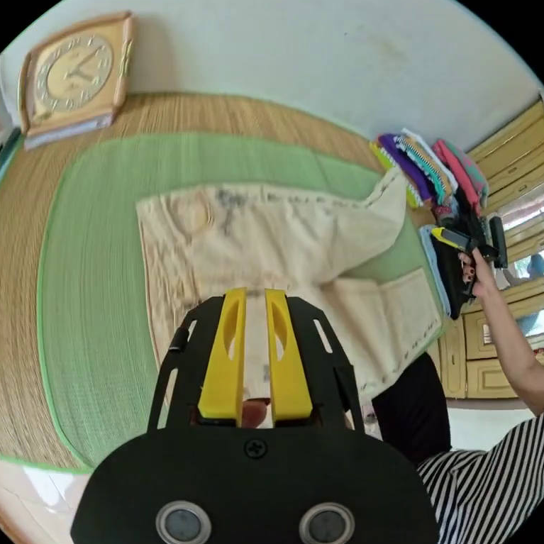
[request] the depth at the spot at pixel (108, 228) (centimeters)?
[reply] 31.2 cm.
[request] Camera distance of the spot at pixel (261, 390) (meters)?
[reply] It's about 0.292 m away.
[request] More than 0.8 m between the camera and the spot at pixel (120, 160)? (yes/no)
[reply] no
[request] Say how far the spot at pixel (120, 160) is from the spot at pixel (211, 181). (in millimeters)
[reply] That's roughly 245 mm.
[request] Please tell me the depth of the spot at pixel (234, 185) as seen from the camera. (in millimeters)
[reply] About 452 mm.
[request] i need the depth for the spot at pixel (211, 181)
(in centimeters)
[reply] Looks like 43.7 cm.
